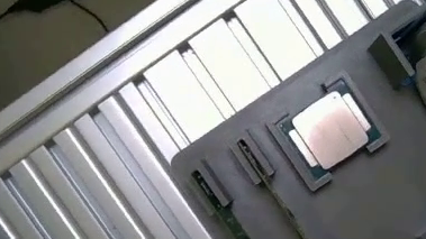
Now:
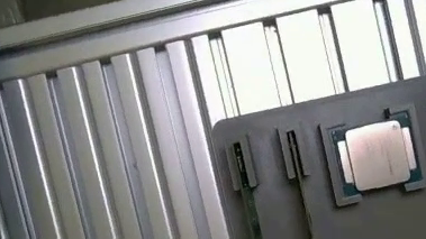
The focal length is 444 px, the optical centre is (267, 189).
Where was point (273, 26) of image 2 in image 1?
[189, 49]
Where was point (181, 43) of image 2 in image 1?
[111, 99]
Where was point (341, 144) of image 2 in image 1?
[292, 133]
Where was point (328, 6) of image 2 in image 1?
[232, 10]
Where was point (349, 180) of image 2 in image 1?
[312, 163]
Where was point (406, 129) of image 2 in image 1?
[347, 95]
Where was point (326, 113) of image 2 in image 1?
[268, 110]
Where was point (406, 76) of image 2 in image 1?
[329, 46]
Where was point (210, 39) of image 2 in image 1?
[137, 85]
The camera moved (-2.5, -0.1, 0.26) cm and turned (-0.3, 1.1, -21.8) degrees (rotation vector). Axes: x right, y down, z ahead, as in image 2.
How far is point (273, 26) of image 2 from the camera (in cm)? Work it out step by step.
Same point in image 1: (189, 49)
Lens distortion: small
With the camera's turn undone = (189, 49) rotated by (0.3, -1.1, 21.8) degrees = (239, 26)
Parallax in x = 239 − 273 = -34 px
Pixels from centre = 239 − 267 = -28 px
Depth = (focal length × move right − pixels from centre × move ahead) / parallax = (444 × (-2.5) − (-28) × 0.26) / (-34) = (-1110 − (-7.28)) / (-34) = -1102.72 / (-34) = 32.4 cm
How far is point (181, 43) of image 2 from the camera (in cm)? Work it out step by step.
Same point in image 1: (111, 99)
Lens distortion: small
With the camera's turn undone = (111, 99) rotated by (0.3, -1.1, 21.8) degrees = (147, 43)
Parallax in x = 147 − 181 = -34 px
Pixels from centre = 147 − 267 = -120 px
Depth = (focal length × move right − pixels from centre × move ahead) / parallax = (444 × (-2.5) − (-120) × 0.26) / (-34) = (-1110 − (-31.2)) / (-34) = -1078.8 / (-34) = 31.7 cm
